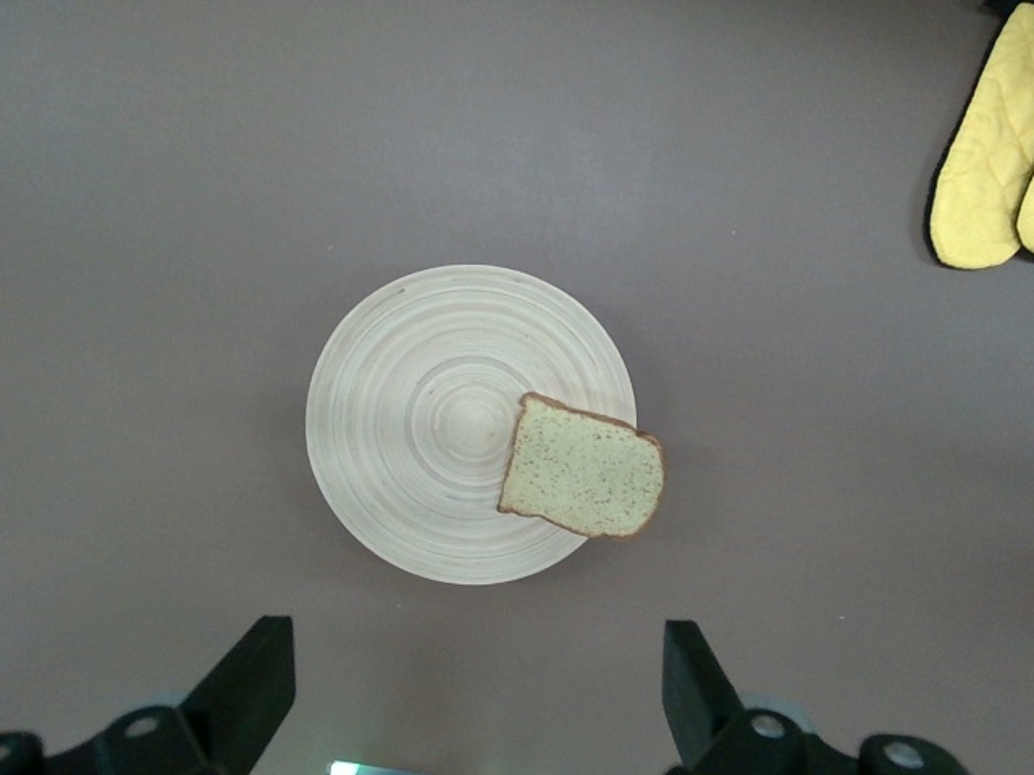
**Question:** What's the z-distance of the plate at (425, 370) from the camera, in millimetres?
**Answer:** 582 millimetres

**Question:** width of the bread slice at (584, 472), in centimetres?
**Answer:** 13.8 centimetres

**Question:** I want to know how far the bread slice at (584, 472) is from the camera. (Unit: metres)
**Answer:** 0.564 metres

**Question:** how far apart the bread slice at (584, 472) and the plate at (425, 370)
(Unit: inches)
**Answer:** 6.8 inches

